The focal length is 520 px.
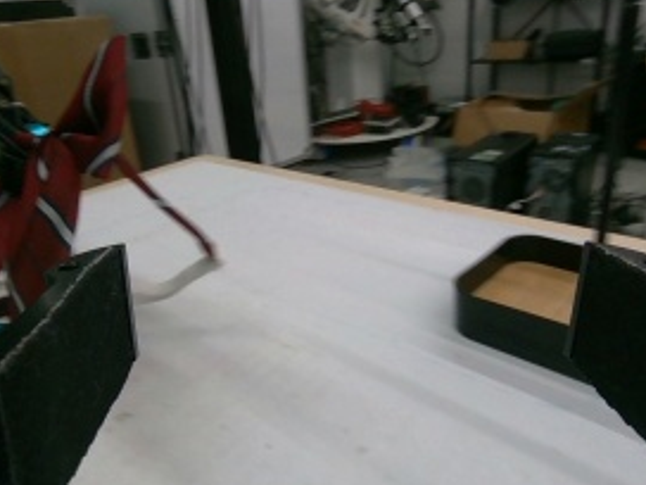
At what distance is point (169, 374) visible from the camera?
29.9cm

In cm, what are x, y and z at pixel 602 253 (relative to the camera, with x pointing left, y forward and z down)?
(-4.9, 9.3, 0.2)

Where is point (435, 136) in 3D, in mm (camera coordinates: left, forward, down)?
(-667, 3122, -630)

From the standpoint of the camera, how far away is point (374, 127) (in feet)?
9.543

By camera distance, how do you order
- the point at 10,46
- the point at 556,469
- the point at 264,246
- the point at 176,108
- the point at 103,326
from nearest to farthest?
the point at 103,326, the point at 556,469, the point at 264,246, the point at 10,46, the point at 176,108

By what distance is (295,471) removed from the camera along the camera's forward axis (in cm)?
22.9

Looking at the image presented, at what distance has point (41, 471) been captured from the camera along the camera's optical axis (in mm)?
63

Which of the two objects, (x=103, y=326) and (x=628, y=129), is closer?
(x=103, y=326)

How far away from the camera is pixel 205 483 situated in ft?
0.742

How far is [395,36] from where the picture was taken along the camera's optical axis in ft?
9.335

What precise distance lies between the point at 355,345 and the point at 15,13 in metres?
2.049

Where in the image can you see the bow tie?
[24,219]

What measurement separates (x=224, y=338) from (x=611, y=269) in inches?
10.58

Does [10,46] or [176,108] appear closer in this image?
[10,46]

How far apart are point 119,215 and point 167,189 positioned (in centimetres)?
8.6

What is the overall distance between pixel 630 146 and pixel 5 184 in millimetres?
2727

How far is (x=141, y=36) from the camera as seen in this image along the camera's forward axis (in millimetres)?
2123

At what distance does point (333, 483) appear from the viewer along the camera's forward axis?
0.730 feet
